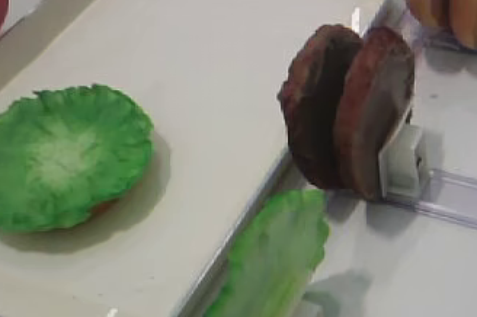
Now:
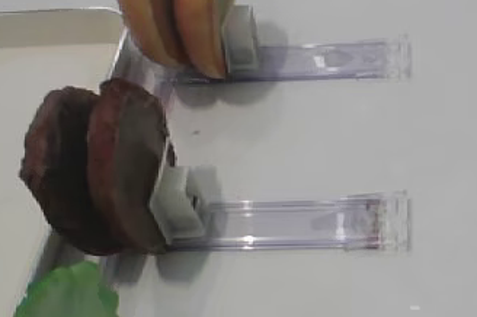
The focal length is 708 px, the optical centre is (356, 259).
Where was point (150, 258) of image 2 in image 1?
[361, 203]
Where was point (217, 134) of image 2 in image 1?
[454, 102]
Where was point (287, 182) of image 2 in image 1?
out of view
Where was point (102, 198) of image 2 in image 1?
[343, 137]
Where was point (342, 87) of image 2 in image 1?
out of view
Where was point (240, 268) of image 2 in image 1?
[443, 237]
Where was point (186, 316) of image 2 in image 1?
[381, 267]
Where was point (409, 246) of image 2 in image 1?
out of view
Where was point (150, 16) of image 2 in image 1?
out of view
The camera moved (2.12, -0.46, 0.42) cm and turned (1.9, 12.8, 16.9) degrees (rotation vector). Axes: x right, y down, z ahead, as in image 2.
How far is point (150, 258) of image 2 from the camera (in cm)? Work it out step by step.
Same point in image 1: (361, 203)
Lens distortion: small
With the camera's turn undone = (361, 203) rotated by (-1.9, -12.8, -16.9) degrees = (189, 250)
Shift in x = 189 - 150 = 39 px
Pixels from centre = 189 - 356 = -167 px
Depth = (focal length × move right - pixels from centre × move ahead) / shift = (708 × 2.12 - (-167) × 0.42) / 39 = (1500.96 - (-70.14)) / 39 = 1571.1 / 39 = 40.3 cm
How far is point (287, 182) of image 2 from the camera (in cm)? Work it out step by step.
Same point in image 1: out of view, so can't triangulate
Estimated depth ≈ 43.4 cm
